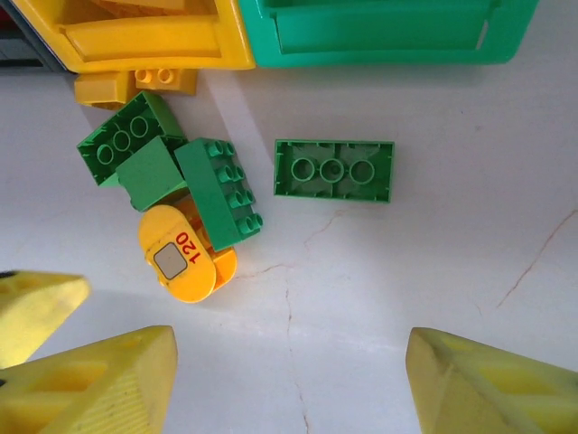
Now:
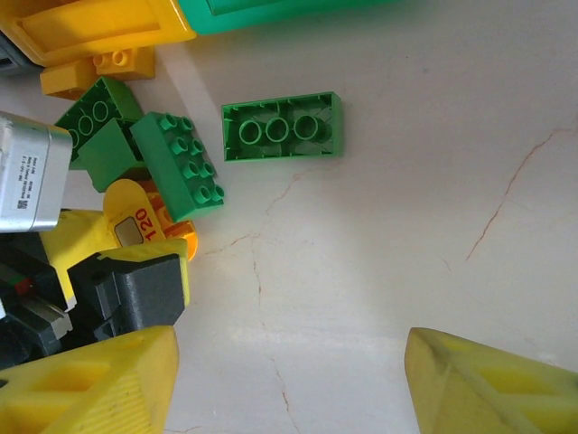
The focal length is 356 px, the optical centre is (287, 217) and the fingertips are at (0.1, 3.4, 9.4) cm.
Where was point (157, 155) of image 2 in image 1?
[202, 180]
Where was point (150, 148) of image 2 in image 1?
[195, 173]
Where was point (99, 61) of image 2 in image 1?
[142, 75]
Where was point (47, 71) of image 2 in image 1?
[83, 80]
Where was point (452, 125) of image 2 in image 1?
[498, 182]
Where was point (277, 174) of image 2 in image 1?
[320, 208]
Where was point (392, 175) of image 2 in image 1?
[435, 223]
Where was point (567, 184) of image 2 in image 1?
out of view
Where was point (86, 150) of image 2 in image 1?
[124, 167]
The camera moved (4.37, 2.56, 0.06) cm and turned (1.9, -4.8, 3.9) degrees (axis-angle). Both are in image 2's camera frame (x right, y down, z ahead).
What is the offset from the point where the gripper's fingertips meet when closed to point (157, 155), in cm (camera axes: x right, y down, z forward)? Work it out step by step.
In image 1: (202, 180)
Lens distortion: small
Corrected for the turn = (202, 180) rotated by (-1.9, 4.8, -3.9) degrees = (231, 197)
Parallax in x = 231 - 157 = 74 px
Pixels from centre = 231 - 287 = -56 px
Depth = (focal length * move right - pixels from centre * move ahead) / parallax = (356 * 4.37 - (-56) * 0.06) / 74 = (1555.72 - (-3.36)) / 74 = 1559.08 / 74 = 21.1 cm
Right of the camera = (x - centre x) * depth / focal length = (157 - 287) * 21.1 / 356 = -7.7 cm
Down from the camera = (y - centre y) * depth / focal length = (155 - 217) * 21.1 / 356 = -3.7 cm
Offset = (right, down, depth) - fingertips = (-7.7, -3.7, 21.1) - (0.1, 3.4, 9.4) = (-7.8, -7.1, 11.7) cm
Between the fingers? no
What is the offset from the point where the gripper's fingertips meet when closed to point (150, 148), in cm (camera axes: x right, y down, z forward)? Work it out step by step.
In image 1: (195, 173)
Lens distortion: small
Corrected for the turn = (195, 173) rotated by (-1.9, 4.8, -3.9) degrees = (224, 191)
Parallax in x = 224 - 150 = 74 px
Pixels from centre = 224 - 287 = -63 px
Depth = (focal length * move right - pixels from centre * move ahead) / parallax = (356 * 4.37 - (-63) * 0.06) / 74 = (1555.72 - (-3.78)) / 74 = 1559.5 / 74 = 21.1 cm
Right of the camera = (x - centre x) * depth / focal length = (150 - 287) * 21.1 / 356 = -8.1 cm
Down from the camera = (y - centre y) * depth / focal length = (148 - 217) * 21.1 / 356 = -4.1 cm
Offset = (right, down, depth) - fingertips = (-8.1, -4.1, 21.1) - (0.1, 3.4, 9.4) = (-8.2, -7.5, 11.7) cm
Between the fingers? no
